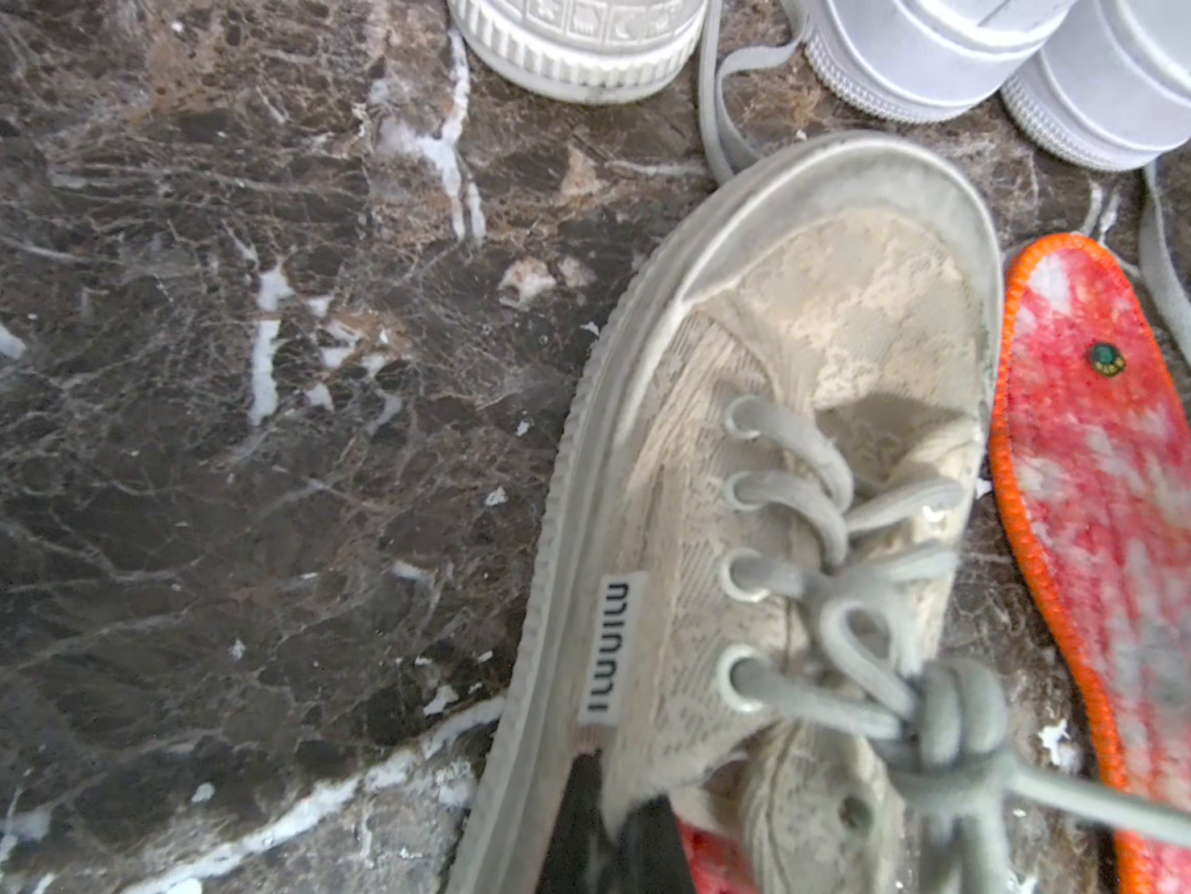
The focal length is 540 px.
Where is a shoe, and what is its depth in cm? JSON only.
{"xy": [591, 51], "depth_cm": 14.6}
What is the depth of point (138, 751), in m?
0.127
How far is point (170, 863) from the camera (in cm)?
12.6
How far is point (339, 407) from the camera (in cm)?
14.3
